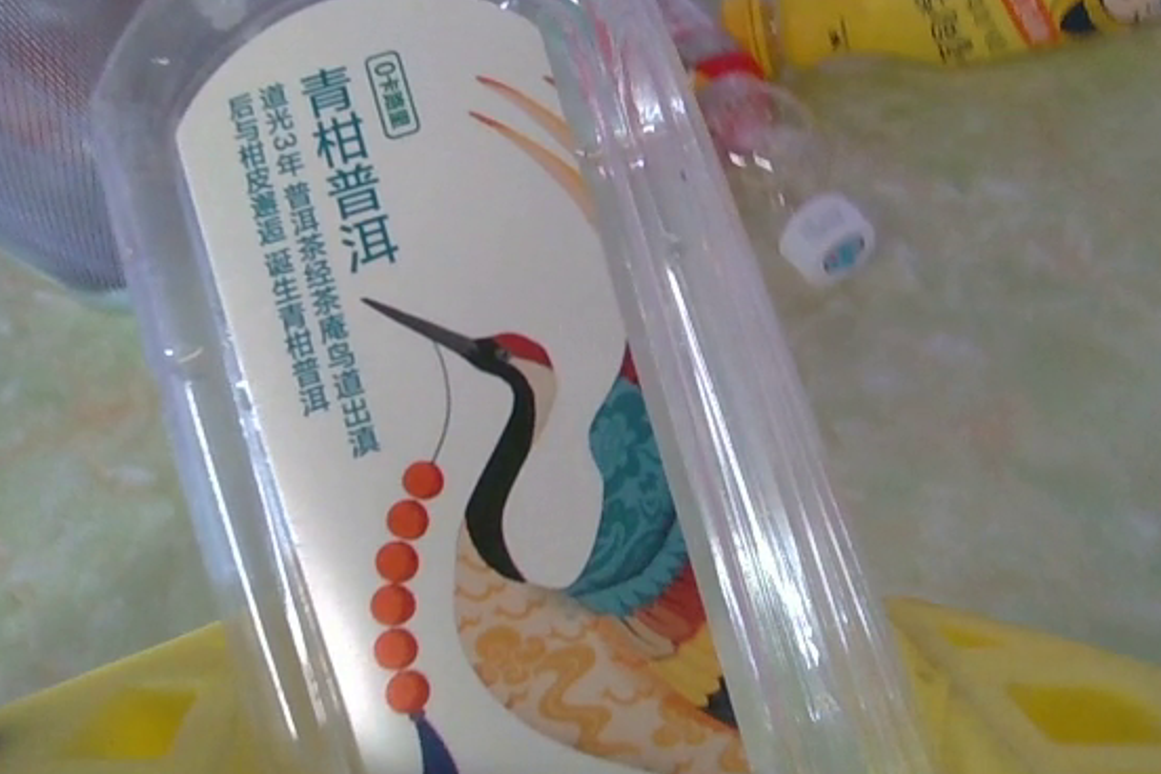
Q1. Is the claim 'the loose white cap @ <827, 234> is not on the right side of the photo' correct?
A1. no

Q2. After a left-right mirror of this image, would the loose white cap @ <827, 234> sit in the left or right half?
A2. left

